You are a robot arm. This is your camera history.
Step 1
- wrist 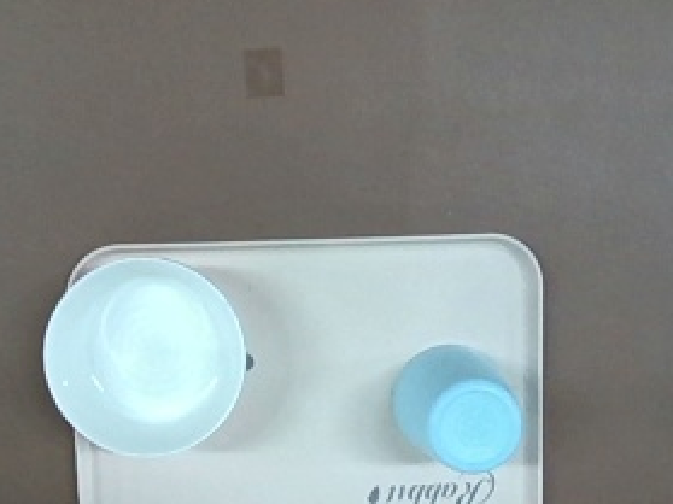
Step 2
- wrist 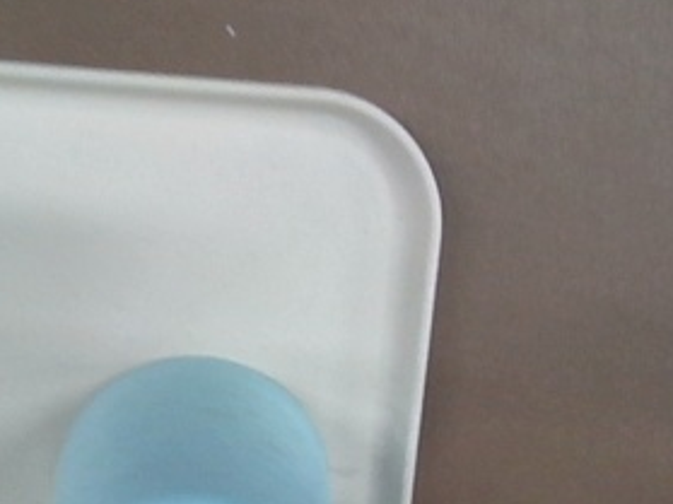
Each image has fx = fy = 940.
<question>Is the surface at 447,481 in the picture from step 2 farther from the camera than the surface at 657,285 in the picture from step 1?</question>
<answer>No.</answer>
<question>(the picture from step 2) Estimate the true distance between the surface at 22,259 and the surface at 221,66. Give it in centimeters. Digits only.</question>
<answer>7.1</answer>
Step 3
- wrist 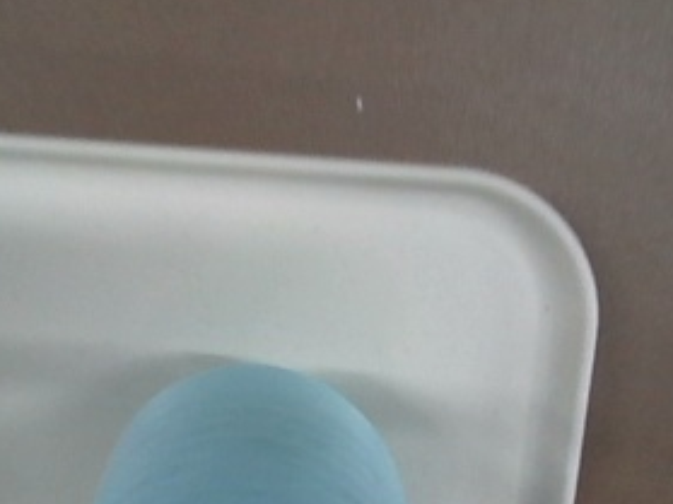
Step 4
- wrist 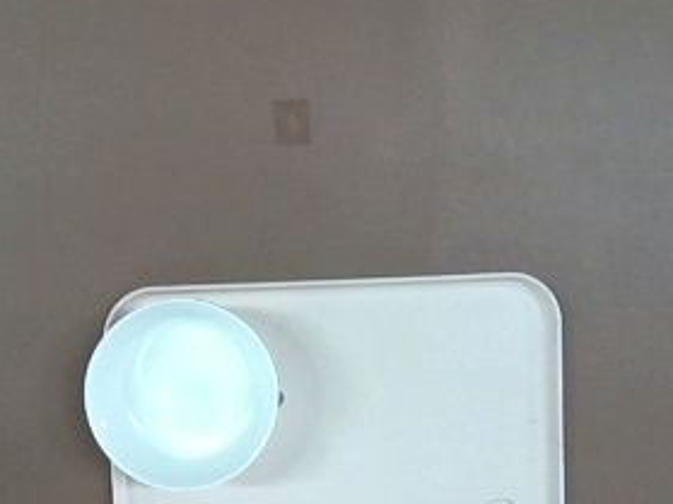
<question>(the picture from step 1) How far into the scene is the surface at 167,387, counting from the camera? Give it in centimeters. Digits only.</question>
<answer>57.9</answer>
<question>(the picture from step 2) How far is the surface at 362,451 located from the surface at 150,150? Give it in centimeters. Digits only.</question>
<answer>9.9</answer>
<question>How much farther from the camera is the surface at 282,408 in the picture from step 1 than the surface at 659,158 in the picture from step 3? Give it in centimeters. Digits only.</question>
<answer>38.5</answer>
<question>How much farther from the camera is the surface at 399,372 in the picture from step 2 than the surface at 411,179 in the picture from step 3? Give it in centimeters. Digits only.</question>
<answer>3.9</answer>
